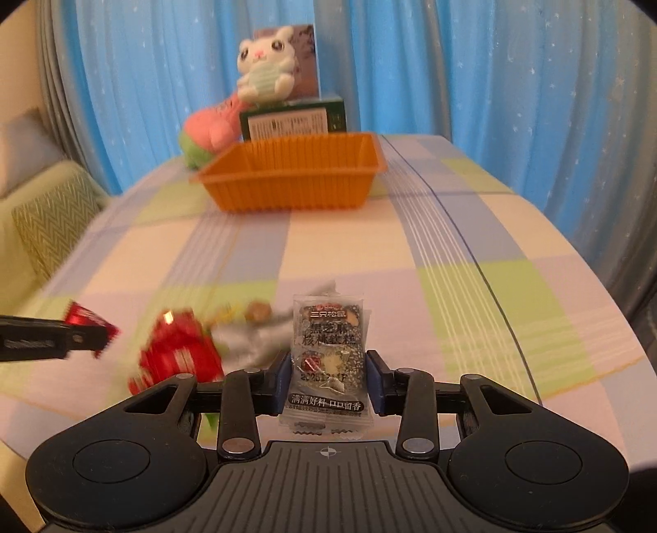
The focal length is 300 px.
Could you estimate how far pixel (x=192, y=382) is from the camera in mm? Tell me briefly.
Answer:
Maybe 84 mm.
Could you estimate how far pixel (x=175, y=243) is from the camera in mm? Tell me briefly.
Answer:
Maybe 392 mm.
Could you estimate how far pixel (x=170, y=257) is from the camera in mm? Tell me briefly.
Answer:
Maybe 366 mm.
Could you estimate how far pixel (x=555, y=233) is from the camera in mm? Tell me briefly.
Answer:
Maybe 345 mm.
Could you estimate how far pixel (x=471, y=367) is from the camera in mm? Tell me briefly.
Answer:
Maybe 217 mm.
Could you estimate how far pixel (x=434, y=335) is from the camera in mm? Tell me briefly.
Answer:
Maybe 245 mm.
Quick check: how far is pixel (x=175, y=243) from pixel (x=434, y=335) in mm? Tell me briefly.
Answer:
Close to 350 mm.
